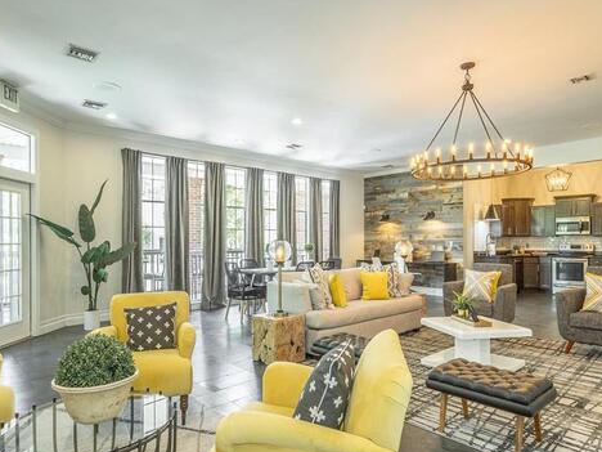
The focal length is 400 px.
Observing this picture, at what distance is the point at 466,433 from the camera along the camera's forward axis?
9.09ft

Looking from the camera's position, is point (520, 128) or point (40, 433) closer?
point (40, 433)

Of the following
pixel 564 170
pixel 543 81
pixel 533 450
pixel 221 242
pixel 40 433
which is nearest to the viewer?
pixel 40 433

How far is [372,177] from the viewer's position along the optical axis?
1090 cm

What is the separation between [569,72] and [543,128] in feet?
7.69

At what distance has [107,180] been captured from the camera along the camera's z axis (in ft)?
21.0

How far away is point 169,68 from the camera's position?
13.8 ft

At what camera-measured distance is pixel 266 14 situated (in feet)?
10.6

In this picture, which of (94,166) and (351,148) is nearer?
(94,166)

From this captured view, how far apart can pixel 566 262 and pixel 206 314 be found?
27.7 feet

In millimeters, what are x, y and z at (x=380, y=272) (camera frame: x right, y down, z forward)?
(1096, 655, 5648)

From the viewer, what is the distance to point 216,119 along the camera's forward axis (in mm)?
5950

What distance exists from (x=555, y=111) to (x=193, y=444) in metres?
6.07

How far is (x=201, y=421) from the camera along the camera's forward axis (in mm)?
2859

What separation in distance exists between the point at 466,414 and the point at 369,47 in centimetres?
319

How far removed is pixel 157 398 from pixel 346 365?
1.33 meters

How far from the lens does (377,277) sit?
18.1 feet

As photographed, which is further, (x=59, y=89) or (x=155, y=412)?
(x=59, y=89)

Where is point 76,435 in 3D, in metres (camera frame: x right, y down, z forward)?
(-1.13, 1.06, 1.93)

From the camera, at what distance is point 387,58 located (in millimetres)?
4035

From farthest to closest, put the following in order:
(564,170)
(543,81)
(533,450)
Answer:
(564,170)
(543,81)
(533,450)

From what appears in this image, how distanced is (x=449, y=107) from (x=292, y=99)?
2112mm

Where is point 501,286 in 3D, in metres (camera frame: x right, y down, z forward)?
(2.59, 0.80, 5.31)
